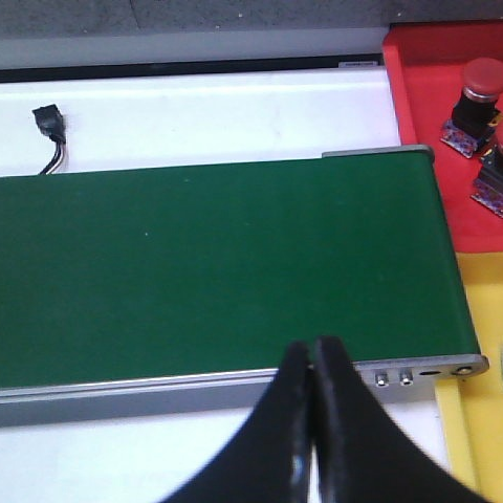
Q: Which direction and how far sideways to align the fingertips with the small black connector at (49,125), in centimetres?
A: I need to move sideways to line up with the small black connector at (49,125), and the move is 23.6 cm left.
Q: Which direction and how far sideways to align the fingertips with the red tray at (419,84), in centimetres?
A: I need to move sideways to line up with the red tray at (419,84), and the move is 9.9 cm right.
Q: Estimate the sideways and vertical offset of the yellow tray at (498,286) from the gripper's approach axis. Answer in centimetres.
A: The sideways and vertical offset from the gripper's axis to the yellow tray at (498,286) is 13.2 cm right and 9.4 cm down.
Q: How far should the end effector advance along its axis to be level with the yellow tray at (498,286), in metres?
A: In the gripper's forward direction, the gap from the tips to the yellow tray at (498,286) measures 0.245 m.
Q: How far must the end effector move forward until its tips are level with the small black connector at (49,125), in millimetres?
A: In the gripper's forward direction, the gap from the tips to the small black connector at (49,125) measures 367 mm.
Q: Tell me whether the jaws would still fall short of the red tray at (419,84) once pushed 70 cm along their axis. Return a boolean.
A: False
